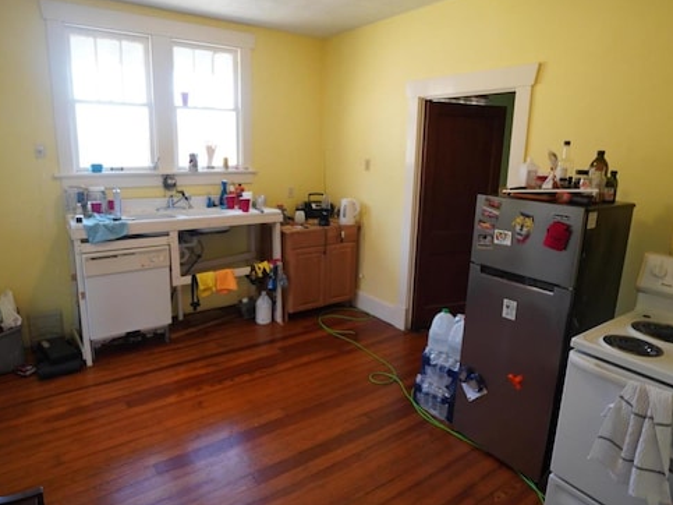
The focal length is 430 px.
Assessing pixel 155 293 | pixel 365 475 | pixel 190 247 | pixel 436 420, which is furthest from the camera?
pixel 190 247

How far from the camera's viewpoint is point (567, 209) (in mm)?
1879

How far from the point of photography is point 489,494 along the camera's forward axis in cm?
207

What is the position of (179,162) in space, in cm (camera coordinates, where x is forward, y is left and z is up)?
(364, 139, 79)

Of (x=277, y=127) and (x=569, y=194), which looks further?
(x=277, y=127)

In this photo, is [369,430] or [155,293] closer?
[369,430]

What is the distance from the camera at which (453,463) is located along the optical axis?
2252 millimetres

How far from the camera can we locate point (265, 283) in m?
3.78

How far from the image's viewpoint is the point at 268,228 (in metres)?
3.89

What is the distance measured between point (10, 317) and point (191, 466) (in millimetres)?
1814

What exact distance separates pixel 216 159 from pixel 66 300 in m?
1.71

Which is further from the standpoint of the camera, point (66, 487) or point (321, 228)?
point (321, 228)

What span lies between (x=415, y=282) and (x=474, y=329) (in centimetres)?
142

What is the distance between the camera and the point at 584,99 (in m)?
2.49

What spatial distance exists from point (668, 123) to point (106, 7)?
365cm

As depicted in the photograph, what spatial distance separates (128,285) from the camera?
2.99 m

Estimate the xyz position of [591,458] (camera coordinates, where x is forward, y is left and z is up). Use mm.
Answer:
(1617, -905, -731)

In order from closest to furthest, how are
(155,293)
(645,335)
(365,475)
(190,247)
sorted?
(645,335) → (365,475) → (155,293) → (190,247)

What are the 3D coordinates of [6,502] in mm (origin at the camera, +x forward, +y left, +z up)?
(1192, 945, -713)

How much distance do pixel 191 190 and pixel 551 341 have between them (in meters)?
2.98

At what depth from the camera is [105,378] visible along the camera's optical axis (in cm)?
284

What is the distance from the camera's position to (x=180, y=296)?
375 centimetres

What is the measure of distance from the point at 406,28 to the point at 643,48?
1704mm
